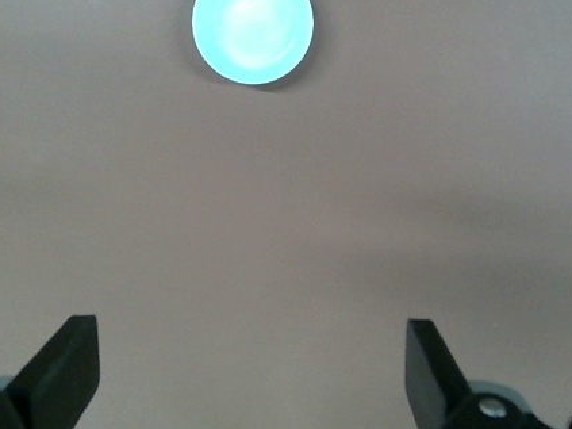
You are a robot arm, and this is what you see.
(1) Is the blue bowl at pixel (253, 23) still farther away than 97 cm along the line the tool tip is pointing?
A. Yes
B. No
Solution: B
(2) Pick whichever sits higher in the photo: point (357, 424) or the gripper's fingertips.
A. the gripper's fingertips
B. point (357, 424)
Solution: A
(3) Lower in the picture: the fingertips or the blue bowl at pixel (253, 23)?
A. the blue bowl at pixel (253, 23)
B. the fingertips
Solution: B
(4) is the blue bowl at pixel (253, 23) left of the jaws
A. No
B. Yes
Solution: B
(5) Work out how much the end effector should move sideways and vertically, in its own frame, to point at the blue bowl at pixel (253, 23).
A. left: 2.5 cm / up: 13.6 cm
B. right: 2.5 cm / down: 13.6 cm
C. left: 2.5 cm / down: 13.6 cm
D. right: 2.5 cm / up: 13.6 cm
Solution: A
